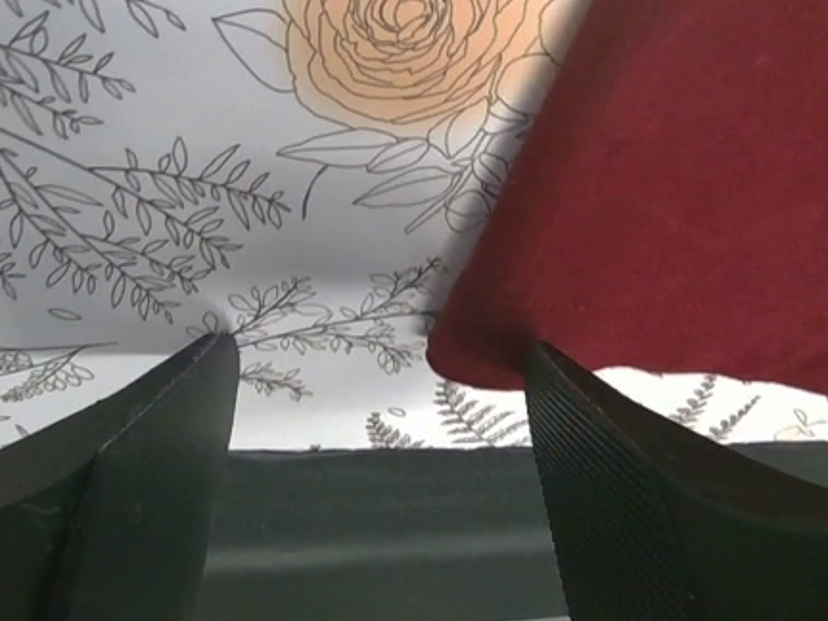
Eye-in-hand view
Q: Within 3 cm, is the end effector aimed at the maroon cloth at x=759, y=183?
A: No
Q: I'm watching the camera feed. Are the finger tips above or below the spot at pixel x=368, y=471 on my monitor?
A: In the image, the finger tips are above the spot at pixel x=368, y=471.
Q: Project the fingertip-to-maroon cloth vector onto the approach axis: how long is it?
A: 1.9 cm or so.
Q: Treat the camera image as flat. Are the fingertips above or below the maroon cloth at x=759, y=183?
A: The fingertips appear below the maroon cloth at x=759, y=183 in the camera image.
